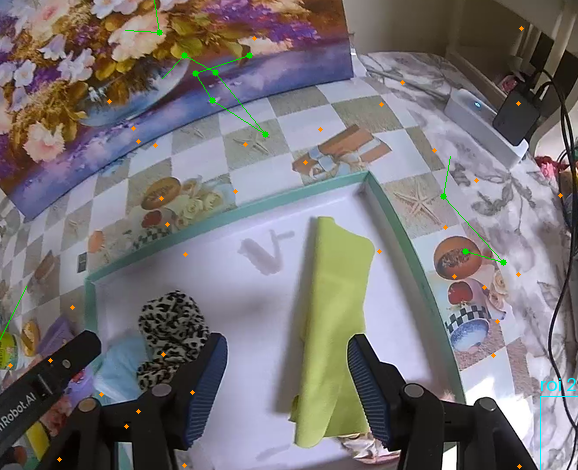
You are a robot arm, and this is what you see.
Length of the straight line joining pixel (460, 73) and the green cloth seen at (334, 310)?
About 0.443 metres
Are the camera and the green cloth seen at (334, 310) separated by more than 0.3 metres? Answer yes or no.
No
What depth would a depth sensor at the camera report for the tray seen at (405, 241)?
About 0.190 metres
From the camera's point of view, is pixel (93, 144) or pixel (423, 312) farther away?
Pixel (93, 144)
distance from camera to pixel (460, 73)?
About 0.319 metres
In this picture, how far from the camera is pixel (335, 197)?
About 0.234 metres
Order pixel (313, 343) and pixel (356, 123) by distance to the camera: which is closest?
Pixel (313, 343)
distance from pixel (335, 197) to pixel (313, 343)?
About 0.128 metres
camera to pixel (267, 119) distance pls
About 0.293 metres
